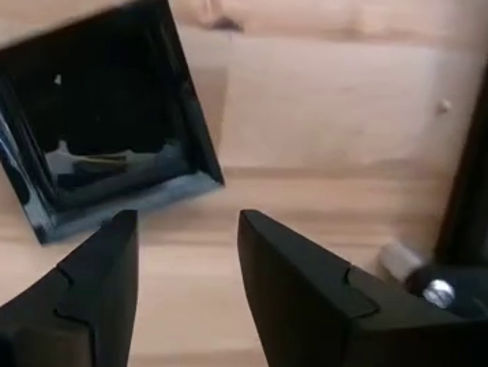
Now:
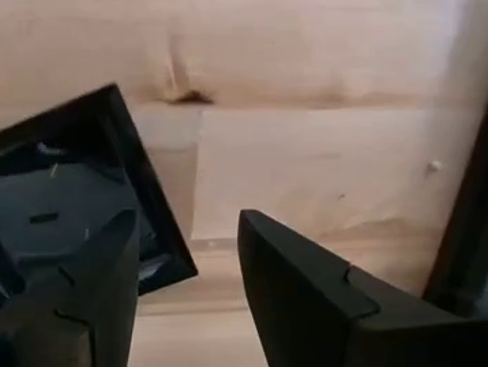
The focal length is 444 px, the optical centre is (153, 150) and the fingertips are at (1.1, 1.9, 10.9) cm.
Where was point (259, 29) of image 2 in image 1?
out of view
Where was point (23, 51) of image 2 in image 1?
out of view
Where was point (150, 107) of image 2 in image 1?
[188, 28]
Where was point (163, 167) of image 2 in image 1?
[199, 86]
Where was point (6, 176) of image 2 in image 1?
[58, 80]
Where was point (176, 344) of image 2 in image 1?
[193, 278]
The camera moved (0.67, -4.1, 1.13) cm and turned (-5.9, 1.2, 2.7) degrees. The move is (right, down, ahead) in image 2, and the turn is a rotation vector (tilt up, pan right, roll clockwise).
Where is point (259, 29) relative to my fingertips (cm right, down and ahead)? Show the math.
Match in image 1: out of view, so can't triangulate
Estimated depth ~ 12.0 cm
Right of the camera = (x - centre x) * depth / focal length = (259 - 153) * 12.0 / 444 = 2.9 cm
Down from the camera = (y - centre y) * depth / focal length = (29 - 150) * 12.0 / 444 = -3.3 cm
Offset = (right, down, depth) - fingertips = (2.9, -3.3, 12.0) - (1.1, 1.9, 10.9) = (1.8, -5.2, 1.1) cm
If I closed now, would that point be between the fingertips? no
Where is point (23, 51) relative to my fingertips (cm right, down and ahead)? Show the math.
Match in image 1: out of view, so can't triangulate
Estimated depth ~ 11.6 cm
Right of the camera = (x - centre x) * depth / focal length = (23 - 153) * 11.6 / 444 = -3.4 cm
Down from the camera = (y - centre y) * depth / focal length = (51 - 150) * 11.6 / 444 = -2.6 cm
Offset = (right, down, depth) - fingertips = (-3.4, -2.6, 11.6) - (1.1, 1.9, 10.9) = (-4.5, -4.5, 0.7) cm
If I closed now, would that point be between the fingertips? no
